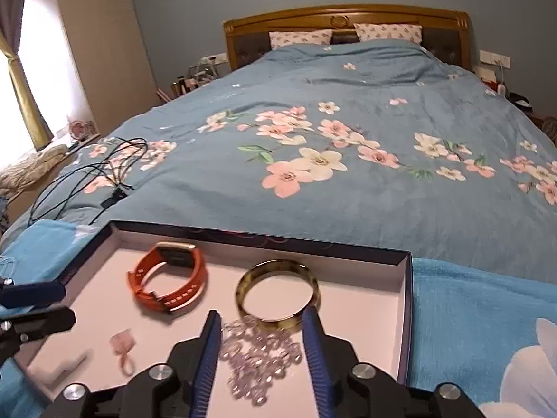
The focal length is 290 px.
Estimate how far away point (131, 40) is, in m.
2.038
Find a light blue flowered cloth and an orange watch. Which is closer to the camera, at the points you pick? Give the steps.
Light blue flowered cloth: pixel (471, 340), depth ≈ 15.0 cm
Orange watch: pixel (178, 254), depth ≈ 24.8 cm
Comparison: 15.0 < 24.8
Closer to the camera: light blue flowered cloth
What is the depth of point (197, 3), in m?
1.760
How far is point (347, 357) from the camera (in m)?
0.088
